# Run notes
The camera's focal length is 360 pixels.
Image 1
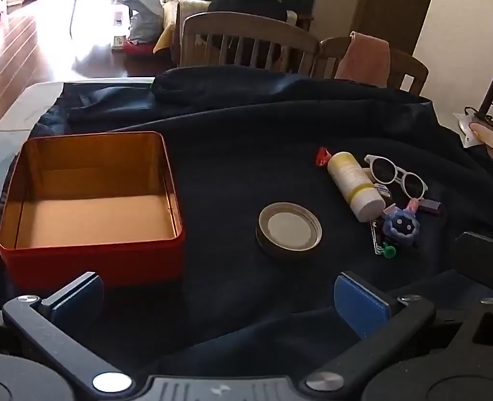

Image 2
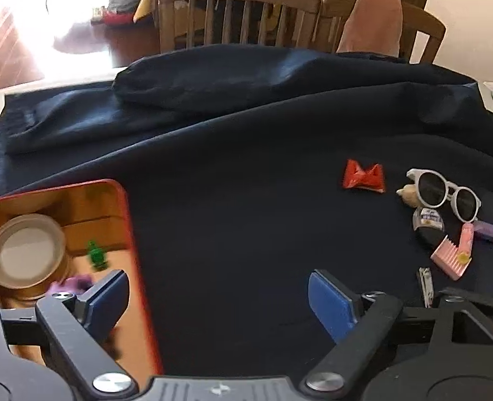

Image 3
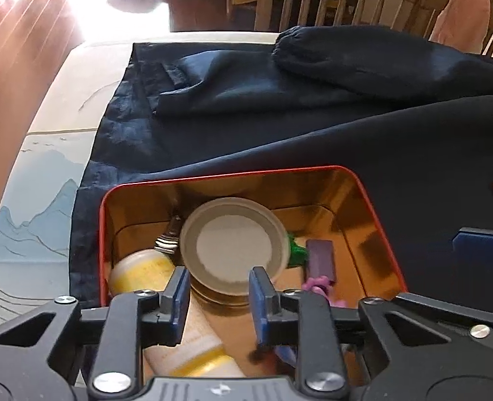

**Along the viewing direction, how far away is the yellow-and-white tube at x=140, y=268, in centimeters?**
20.6cm

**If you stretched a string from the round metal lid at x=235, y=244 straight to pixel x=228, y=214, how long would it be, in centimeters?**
2.4cm

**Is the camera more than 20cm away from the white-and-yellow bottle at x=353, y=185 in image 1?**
yes

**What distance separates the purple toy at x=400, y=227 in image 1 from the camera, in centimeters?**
43.2cm

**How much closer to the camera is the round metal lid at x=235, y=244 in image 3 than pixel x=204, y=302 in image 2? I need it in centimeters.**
4.6cm

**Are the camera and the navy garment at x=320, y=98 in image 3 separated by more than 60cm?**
no

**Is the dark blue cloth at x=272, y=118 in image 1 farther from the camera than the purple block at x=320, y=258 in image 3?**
yes

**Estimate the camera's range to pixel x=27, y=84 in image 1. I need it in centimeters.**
205.8cm

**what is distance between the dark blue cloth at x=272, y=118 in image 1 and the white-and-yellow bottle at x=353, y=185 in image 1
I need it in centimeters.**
17.1cm

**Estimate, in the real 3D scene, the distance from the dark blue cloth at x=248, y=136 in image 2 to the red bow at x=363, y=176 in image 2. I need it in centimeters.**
13.7cm

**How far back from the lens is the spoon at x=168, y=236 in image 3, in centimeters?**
23.8cm

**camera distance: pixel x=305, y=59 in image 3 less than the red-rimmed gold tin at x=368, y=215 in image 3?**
no

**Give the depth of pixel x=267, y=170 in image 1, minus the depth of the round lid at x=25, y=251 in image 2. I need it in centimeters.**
25.6cm

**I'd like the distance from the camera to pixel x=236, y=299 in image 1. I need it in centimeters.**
36.2cm

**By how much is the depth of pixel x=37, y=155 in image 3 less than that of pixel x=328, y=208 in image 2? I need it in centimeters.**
7.7cm

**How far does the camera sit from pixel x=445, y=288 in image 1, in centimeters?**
38.3cm

